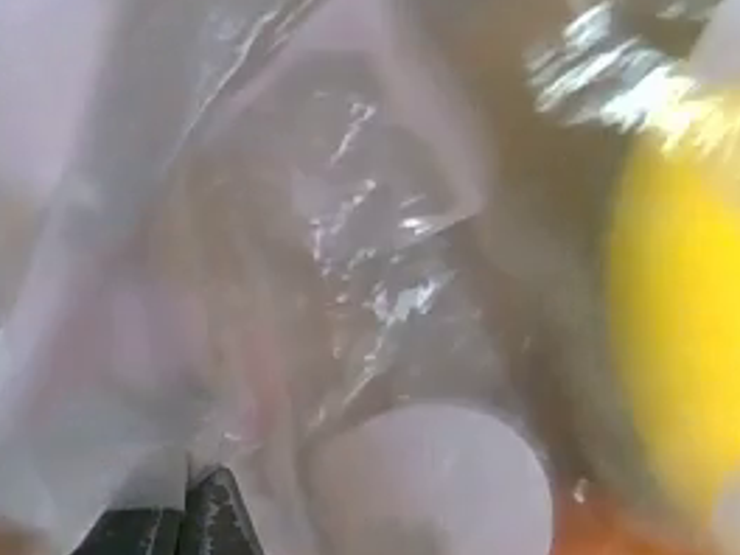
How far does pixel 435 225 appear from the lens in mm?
202

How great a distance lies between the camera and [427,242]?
0.203 m

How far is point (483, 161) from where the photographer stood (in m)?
0.196

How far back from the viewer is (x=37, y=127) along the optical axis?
19.3 centimetres

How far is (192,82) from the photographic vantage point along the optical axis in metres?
0.190

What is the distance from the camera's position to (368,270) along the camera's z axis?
0.671 feet

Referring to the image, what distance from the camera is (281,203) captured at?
200 mm
